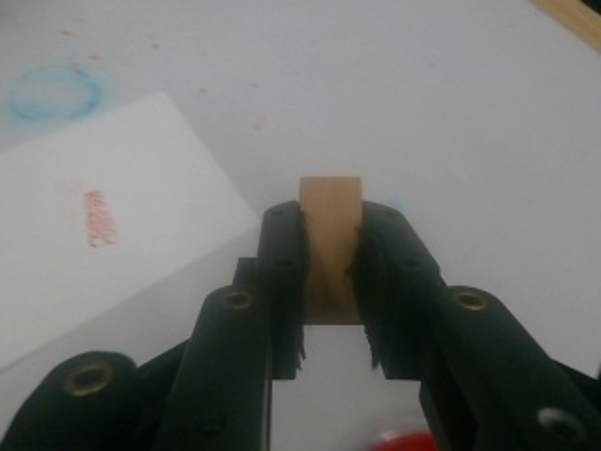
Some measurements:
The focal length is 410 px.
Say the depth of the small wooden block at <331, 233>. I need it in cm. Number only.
10.2
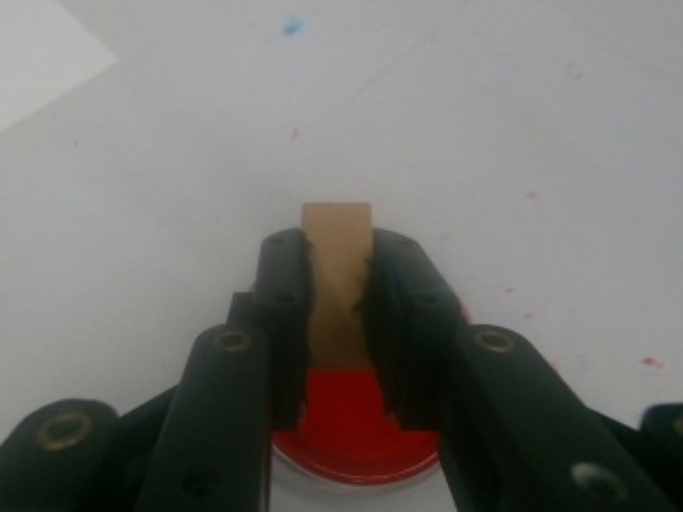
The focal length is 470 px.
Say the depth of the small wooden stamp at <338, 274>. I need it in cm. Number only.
10.3
